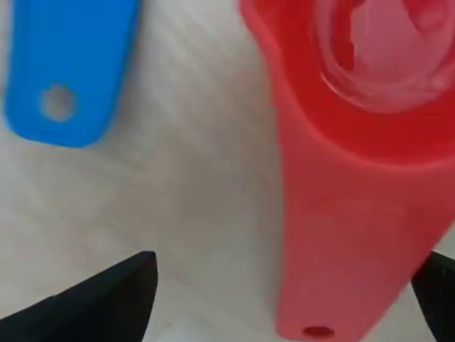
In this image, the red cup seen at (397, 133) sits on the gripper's right.
